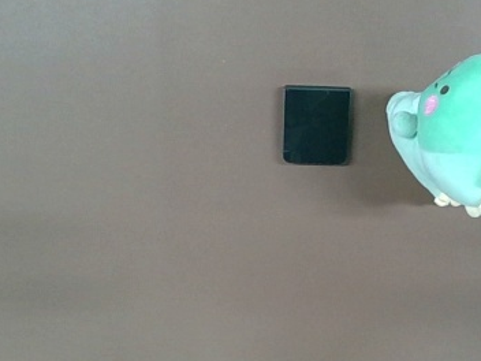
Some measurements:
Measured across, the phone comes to 7.6 centimeters.
